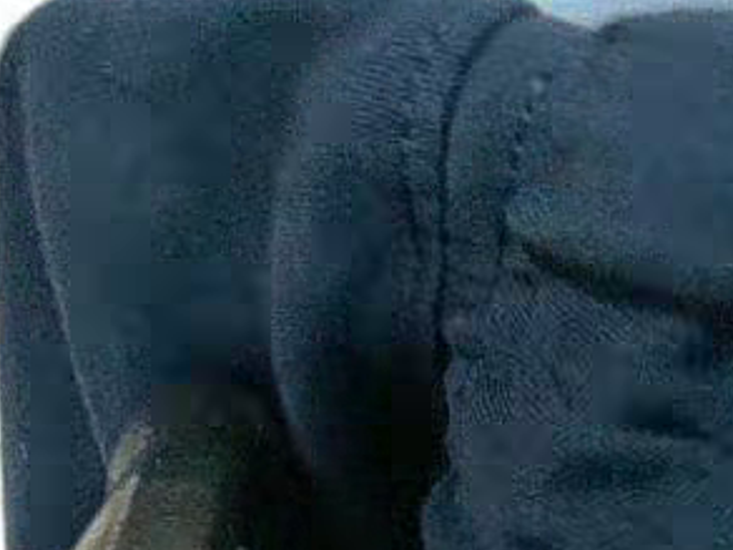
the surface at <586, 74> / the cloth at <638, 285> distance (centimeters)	1.5
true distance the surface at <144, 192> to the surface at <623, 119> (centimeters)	4.9
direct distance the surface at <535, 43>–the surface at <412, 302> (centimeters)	2.0
